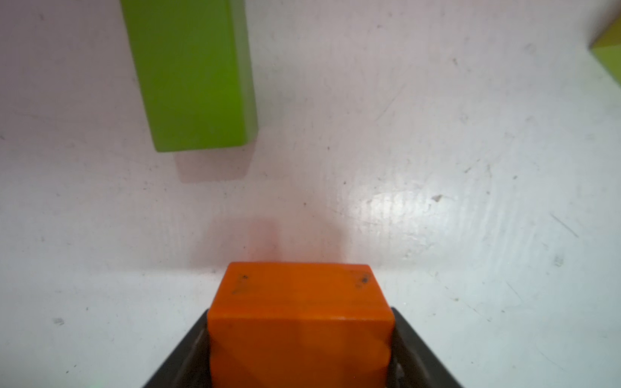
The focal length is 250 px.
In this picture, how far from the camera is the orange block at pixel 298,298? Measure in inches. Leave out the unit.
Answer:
3.5
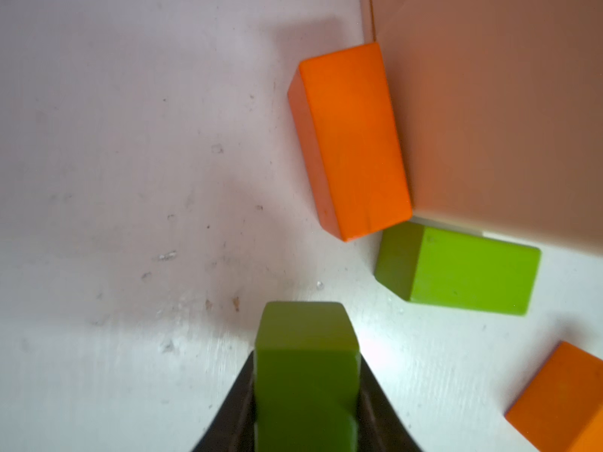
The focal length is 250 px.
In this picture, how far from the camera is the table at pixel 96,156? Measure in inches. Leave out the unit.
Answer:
3.9
